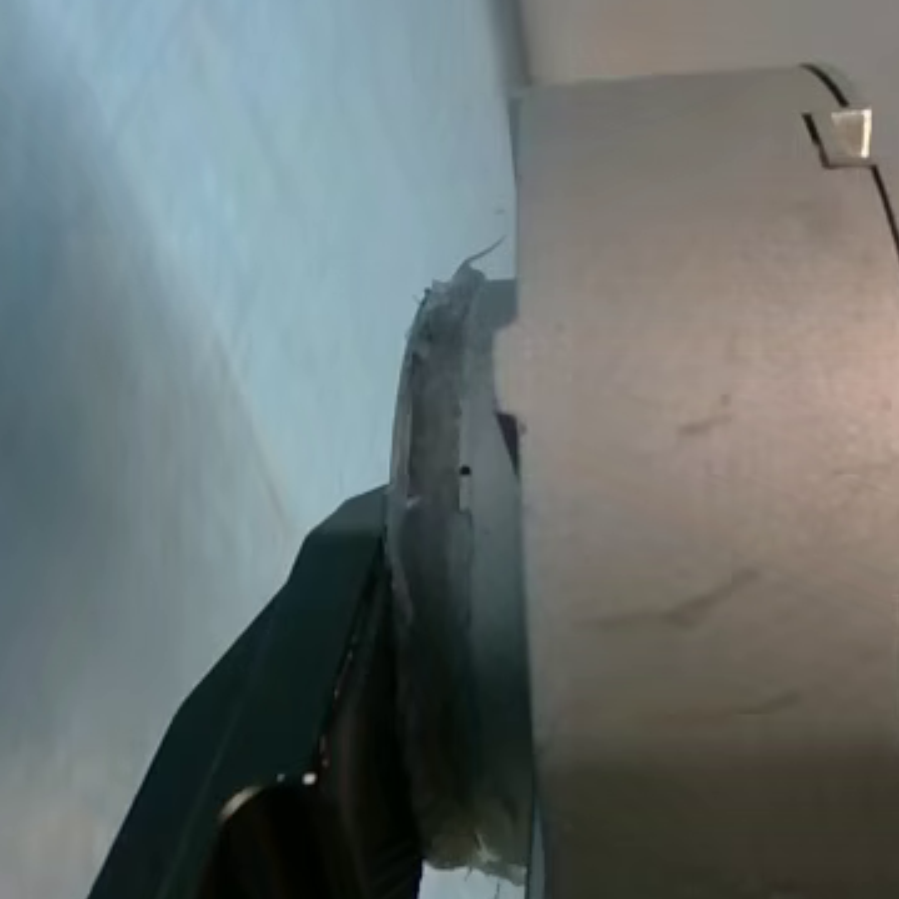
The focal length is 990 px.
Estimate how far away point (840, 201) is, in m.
0.08
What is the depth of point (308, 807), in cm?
6.2
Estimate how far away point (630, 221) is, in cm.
7.8
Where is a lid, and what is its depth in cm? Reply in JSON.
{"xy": [440, 608], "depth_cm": 7.5}
